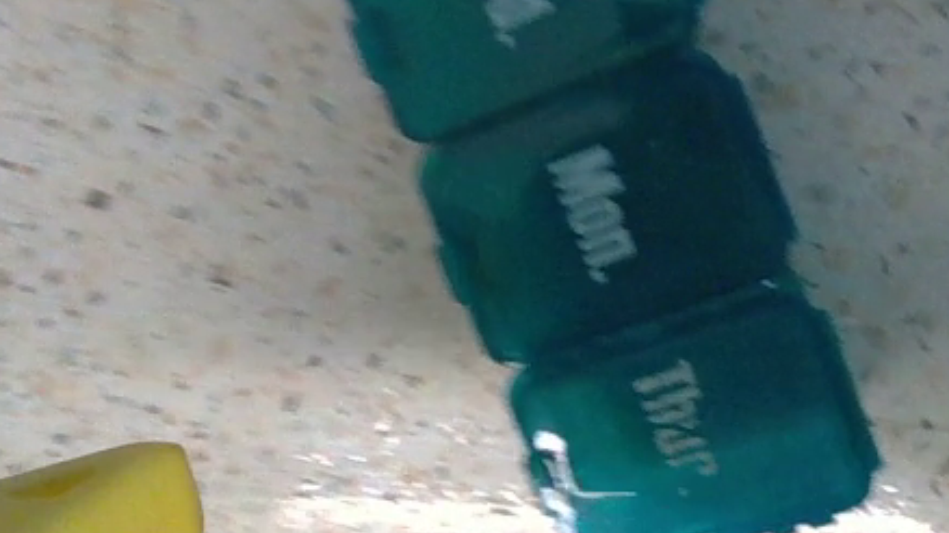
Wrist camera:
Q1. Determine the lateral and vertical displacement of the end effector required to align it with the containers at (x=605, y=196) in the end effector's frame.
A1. 0.1 centimetres left; 2.6 centimetres up

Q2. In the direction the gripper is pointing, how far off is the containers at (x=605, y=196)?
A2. 2.0 centimetres

